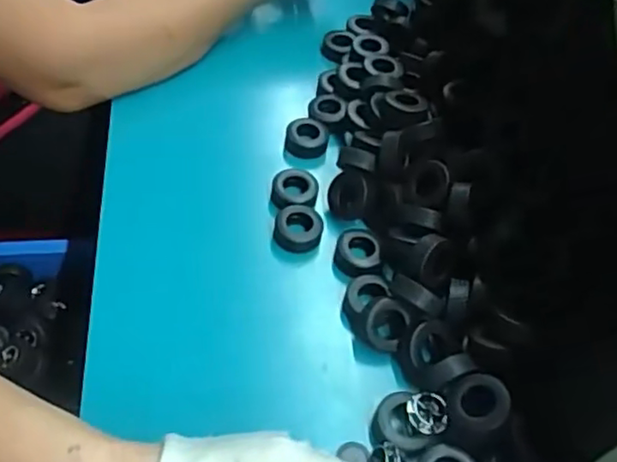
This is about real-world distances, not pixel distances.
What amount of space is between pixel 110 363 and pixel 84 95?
0.804ft

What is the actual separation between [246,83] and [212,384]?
0.319m

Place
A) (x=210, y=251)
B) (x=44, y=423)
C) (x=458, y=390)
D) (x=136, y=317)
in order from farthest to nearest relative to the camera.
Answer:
(x=210, y=251) → (x=136, y=317) → (x=458, y=390) → (x=44, y=423)

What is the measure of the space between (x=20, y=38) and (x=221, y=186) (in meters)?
0.190

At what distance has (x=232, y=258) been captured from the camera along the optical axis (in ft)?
1.567

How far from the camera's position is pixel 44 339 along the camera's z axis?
2.064 ft

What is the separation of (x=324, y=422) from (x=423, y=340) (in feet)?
0.289

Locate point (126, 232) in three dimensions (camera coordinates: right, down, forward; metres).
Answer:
(-0.138, 0.001, 0.469)

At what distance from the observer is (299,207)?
0.482 metres

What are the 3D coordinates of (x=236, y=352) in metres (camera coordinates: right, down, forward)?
(-0.049, 0.083, 0.424)

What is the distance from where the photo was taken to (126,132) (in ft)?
1.748

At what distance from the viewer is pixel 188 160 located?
1.736ft

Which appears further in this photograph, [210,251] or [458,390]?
[210,251]

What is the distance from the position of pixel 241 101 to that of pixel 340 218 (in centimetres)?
17.2

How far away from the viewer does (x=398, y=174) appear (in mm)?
484

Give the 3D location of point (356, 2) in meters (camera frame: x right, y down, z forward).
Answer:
(0.057, -0.270, 0.736)

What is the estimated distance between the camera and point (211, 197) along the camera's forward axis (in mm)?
510

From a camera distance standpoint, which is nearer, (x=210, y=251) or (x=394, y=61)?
(x=210, y=251)

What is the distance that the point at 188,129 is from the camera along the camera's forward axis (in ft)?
1.809

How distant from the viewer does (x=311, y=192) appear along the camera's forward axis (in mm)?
496

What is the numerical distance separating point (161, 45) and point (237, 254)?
0.194 metres

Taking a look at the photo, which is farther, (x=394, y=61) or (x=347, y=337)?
(x=394, y=61)

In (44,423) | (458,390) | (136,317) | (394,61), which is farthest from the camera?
(394,61)
